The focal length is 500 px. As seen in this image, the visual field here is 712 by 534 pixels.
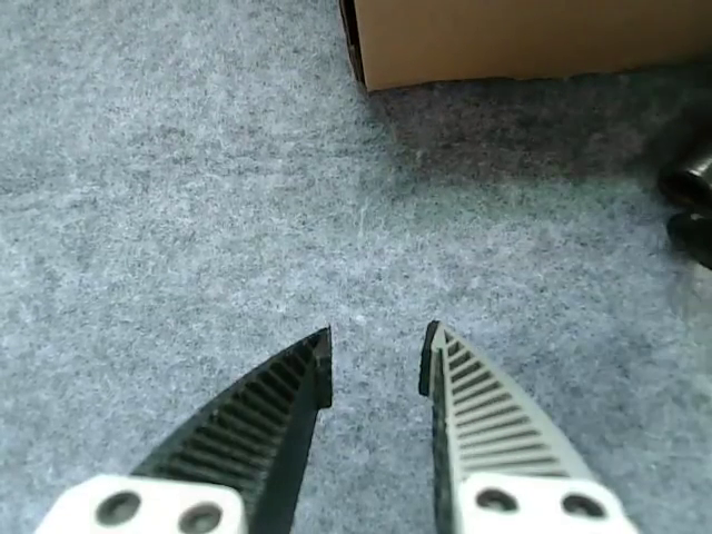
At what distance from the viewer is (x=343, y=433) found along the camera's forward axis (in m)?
0.14

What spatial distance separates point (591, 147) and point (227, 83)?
114 millimetres

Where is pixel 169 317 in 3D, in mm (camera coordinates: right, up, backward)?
(-54, -17, -153)

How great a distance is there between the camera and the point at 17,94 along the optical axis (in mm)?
166

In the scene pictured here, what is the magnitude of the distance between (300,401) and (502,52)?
0.11m

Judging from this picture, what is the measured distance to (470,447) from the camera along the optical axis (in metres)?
0.09

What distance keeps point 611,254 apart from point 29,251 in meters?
0.18

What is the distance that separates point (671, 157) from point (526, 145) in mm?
41

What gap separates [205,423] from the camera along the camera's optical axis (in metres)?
0.09

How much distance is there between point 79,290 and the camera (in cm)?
15.6

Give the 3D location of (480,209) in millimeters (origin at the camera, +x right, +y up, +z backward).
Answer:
(39, 15, -150)

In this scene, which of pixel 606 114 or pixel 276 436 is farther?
pixel 606 114

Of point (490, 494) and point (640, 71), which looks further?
point (640, 71)

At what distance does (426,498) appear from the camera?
139 millimetres

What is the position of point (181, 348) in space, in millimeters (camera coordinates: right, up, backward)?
(-49, -26, -151)

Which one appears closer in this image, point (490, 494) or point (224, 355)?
point (490, 494)

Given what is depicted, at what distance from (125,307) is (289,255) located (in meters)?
0.05

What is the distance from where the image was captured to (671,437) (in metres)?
0.14

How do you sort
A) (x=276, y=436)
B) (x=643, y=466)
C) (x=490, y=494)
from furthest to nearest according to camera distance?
(x=643, y=466)
(x=276, y=436)
(x=490, y=494)

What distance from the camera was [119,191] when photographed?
160 mm

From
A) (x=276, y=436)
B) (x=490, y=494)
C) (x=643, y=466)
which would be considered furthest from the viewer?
(x=643, y=466)

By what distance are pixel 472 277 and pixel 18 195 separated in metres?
0.14

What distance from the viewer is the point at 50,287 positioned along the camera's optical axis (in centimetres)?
15.7
